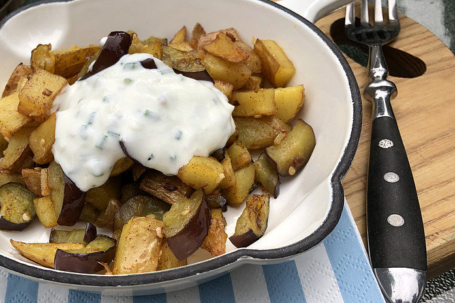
(1) Before I go further, how long is the purple eggplant slice @ (187,224)? Report lengths in centimeters. Just the number.
Solution: 3.5
(2) Between the skillet rim and the fork, which is nearer the lens?
Solution: skillet rim
(3) Could you tell me the width of the purple eggplant slice @ (187,224)? Report lengths in centimeters. Just the number.
Solution: 2.3
(4) What is the true length of the herb yogurt dollop @ (137,120), not its size in pixels? Report lengths in centimeters. Just the number.
Solution: 9.3
